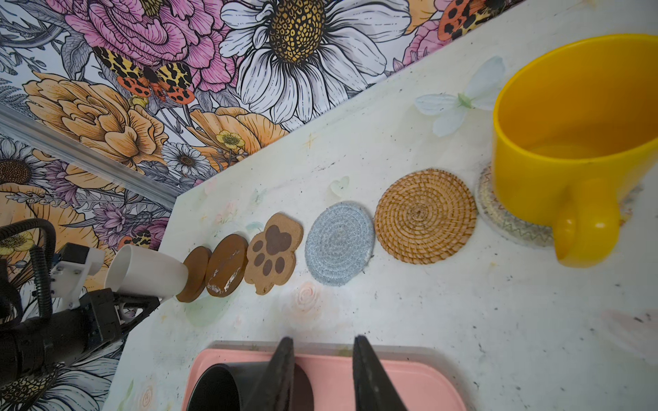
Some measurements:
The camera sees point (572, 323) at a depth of 6.7 inches.
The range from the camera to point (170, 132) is 21.5 inches.
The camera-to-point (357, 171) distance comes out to 13.6 inches.
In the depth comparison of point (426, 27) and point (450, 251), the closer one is point (450, 251).
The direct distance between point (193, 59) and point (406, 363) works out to 20.5 inches.
